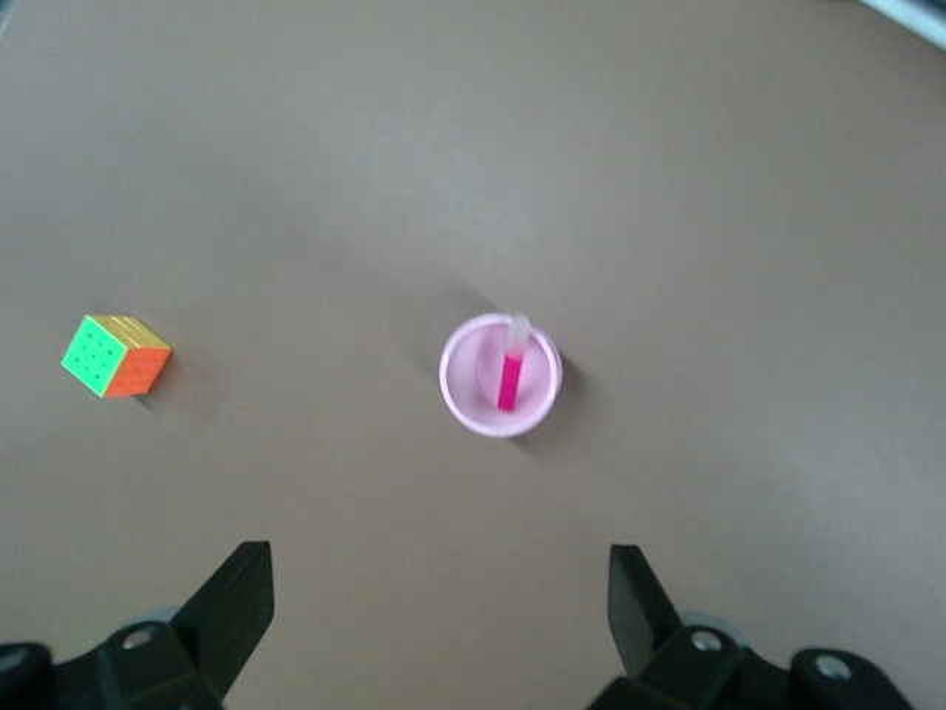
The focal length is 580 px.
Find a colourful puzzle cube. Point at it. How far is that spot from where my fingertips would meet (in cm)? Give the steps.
Where the fingertips would meet: pixel (441, 578), depth ≈ 16.4 cm
Colourful puzzle cube: pixel (116, 355), depth ≈ 55.5 cm
Forward = object depth − fingertip depth = 55.5 − 16.4 = 39.1 cm
Right of the fingertips ≈ -34.2 cm
Down from the fingertips ≈ -6.8 cm
Distance = √(forward² + right² + down²) = √(39.1² + (-34.2)² + (-6.8)²) = 52.4 cm
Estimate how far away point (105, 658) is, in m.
0.099
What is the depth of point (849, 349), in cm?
46.4
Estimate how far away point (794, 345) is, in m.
0.474
